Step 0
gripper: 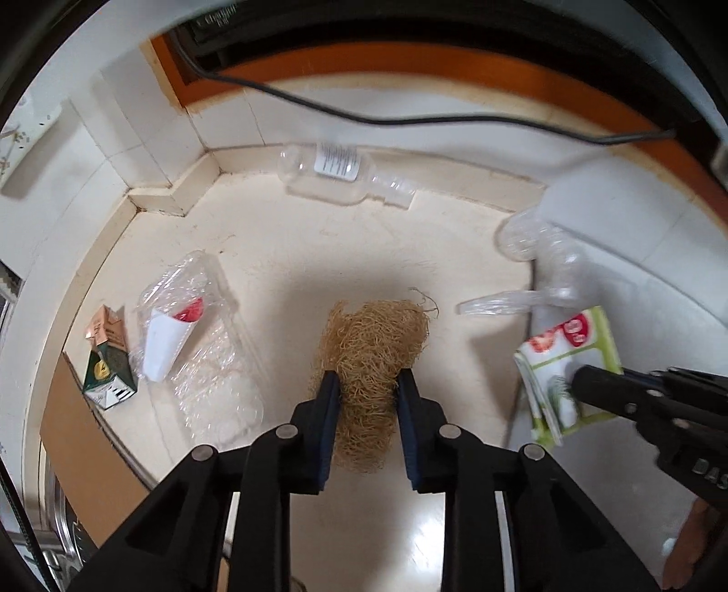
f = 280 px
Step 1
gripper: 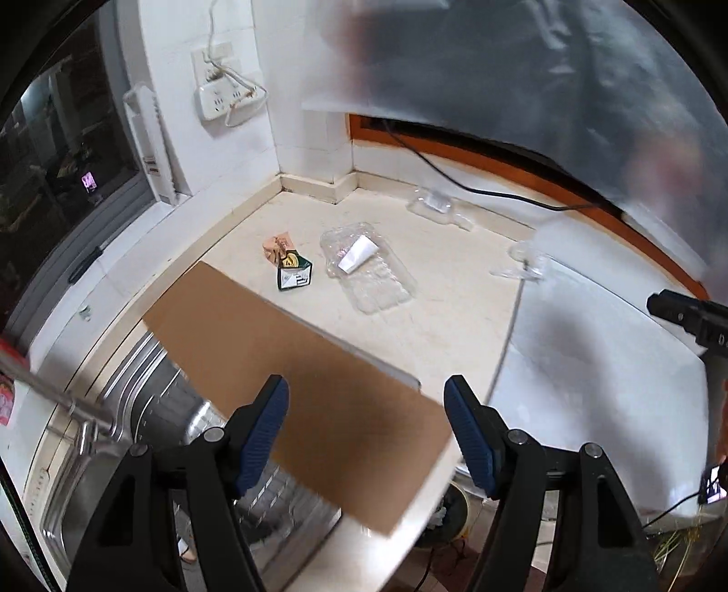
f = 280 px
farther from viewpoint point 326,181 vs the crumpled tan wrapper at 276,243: point 326,181
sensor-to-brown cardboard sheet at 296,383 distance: 332 millimetres
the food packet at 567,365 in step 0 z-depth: 115 millimetres
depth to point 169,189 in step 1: 388 millimetres
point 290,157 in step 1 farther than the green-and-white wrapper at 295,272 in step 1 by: 138 millimetres
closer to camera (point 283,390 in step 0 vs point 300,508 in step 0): point 300,508 in step 0
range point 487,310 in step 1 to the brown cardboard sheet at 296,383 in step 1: 291 millimetres
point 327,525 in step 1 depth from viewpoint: 232 millimetres
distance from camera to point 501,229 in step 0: 222 millimetres
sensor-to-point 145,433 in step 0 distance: 178 millimetres
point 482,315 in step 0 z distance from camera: 193 millimetres
